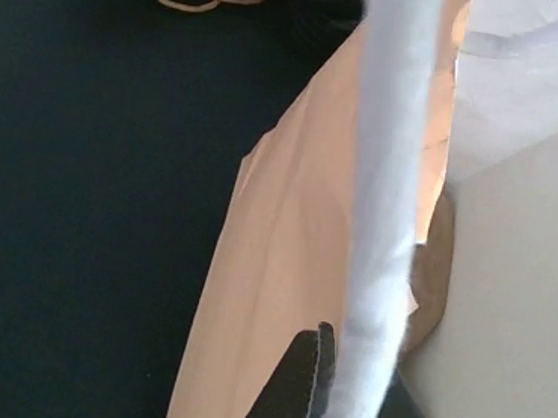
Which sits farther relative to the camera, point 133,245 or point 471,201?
point 133,245

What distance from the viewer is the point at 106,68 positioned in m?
0.412

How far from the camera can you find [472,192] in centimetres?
31.2

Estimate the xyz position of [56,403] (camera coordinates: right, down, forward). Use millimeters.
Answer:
(-119, 104, 340)

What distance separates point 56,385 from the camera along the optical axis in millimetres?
343

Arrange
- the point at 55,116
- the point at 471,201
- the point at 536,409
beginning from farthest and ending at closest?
the point at 55,116, the point at 471,201, the point at 536,409

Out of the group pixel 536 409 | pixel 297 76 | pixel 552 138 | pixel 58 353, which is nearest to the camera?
pixel 536 409

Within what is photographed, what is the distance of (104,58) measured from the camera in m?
0.415

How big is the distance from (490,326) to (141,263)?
20.8 cm

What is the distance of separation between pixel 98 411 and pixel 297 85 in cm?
24.6

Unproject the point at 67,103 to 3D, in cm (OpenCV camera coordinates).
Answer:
(-14.0, -7.1, 40.0)

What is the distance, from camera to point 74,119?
0.397 meters

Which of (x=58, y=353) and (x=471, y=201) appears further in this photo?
(x=58, y=353)

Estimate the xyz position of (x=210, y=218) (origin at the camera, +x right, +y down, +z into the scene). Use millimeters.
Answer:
(-43, 5, 388)

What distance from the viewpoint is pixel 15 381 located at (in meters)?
0.340

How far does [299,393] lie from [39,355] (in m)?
0.312

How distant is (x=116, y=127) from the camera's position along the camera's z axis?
399mm

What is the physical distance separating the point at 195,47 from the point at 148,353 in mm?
214

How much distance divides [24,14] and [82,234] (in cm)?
16.8

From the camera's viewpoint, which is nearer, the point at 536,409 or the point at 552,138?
the point at 536,409

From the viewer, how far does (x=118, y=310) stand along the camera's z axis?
361mm

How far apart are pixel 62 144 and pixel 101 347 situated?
0.432 ft

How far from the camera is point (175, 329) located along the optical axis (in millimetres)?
362
